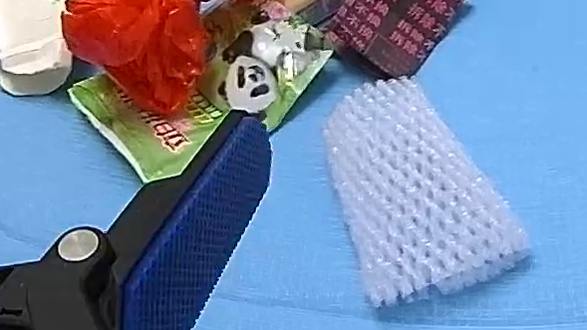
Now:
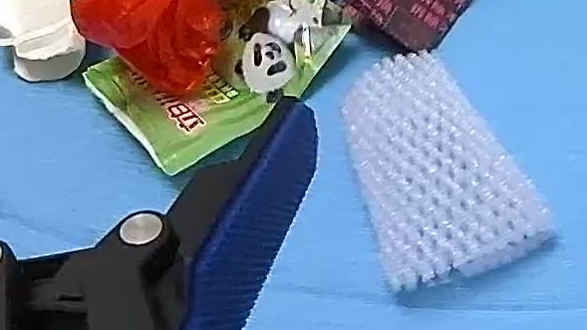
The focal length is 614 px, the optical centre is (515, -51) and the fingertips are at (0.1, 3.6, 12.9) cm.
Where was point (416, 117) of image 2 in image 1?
[397, 140]
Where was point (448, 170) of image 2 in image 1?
[427, 191]
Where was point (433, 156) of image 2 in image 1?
[412, 177]
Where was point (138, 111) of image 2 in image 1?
[123, 128]
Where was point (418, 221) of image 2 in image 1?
[397, 239]
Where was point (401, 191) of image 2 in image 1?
[381, 210]
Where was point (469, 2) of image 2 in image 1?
[447, 31]
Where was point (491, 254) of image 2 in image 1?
[468, 272]
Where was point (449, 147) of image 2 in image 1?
[428, 168]
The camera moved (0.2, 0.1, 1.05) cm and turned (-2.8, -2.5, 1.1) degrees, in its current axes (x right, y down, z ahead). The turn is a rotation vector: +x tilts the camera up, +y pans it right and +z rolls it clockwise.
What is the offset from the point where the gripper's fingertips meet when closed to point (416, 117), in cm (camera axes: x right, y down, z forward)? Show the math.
Match in image 1: (397, 140)
Lens distortion: too large to triangulate
Estimated depth ≈ 22.2 cm
Right of the camera ≈ -3.7 cm
Down from the camera ≈ 6.3 cm
From the fingertips = (right, down, depth) - fingertips = (-3.7, 6.3, 22.2) - (0.1, 3.6, 12.9) = (-3.8, 2.7, 9.3) cm
If I closed now, would that point be between the fingertips? no
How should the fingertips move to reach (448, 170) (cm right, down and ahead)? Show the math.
Match in image 1: (427, 191)
Lens distortion: too large to triangulate
Estimated depth ≈ 20.6 cm
Right of the camera ≈ -2.4 cm
Down from the camera ≈ 7.8 cm
From the fingertips = (right, down, depth) - fingertips = (-2.4, 7.8, 20.6) - (0.1, 3.6, 12.9) = (-2.5, 4.2, 7.7) cm
If I closed now, would that point be between the fingertips? no
